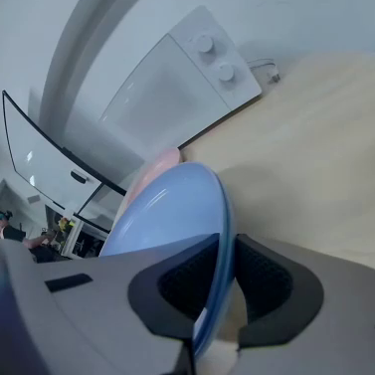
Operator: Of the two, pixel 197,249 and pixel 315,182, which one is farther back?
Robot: pixel 315,182
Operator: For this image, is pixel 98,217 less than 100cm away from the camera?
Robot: No.
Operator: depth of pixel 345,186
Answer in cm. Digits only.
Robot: 9.9
